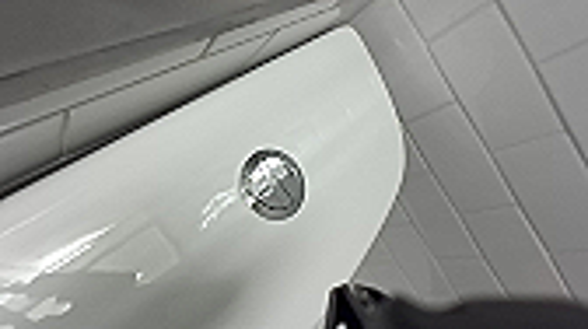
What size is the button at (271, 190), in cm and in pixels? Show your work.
Physical size ≈ 5.7 cm
Edge pixels: (271, 148), (271, 218)
Apparent size = 218 − 148 = 70 px
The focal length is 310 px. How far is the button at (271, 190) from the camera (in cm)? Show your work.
Depth = focal length × physical size ÷ apparent size = 310 × 5.7 ÷ 70 = 25.2 cm
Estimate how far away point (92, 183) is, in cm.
18.2
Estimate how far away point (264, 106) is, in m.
0.265
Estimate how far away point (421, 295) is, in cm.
58.5
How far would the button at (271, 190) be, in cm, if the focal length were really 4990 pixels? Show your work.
Depth = focal length × physical size ÷ apparent size = 4990 × 5.7 ÷ 70 = 406.3 cm
